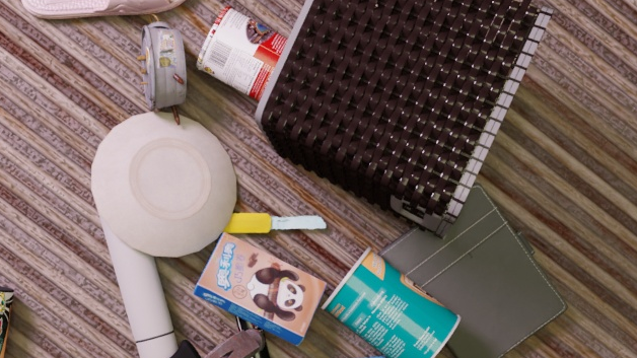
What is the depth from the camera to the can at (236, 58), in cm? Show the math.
Edges: (205, 36), (272, 70)
Actual span across the line of sight ≈ 9.5 cm
Apparent span = √((272 - 205)² + (70 - 36)²) = 75 px
Focal length ≈ 930 px
Distance = focal length × actual span / apparent span = 930 × 9.5 / 75 = 117.8 cm
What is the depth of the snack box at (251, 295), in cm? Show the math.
Edges: (208, 261), (314, 314)
Actual span across the line of sight ≈ 15.1 cm
Apparent span = √((314 - 208)² + (314 - 261)²) = 119 px
Distance = focal length × actual span / apparent span = 930 × 15.1 / 119 = 118.0 cm
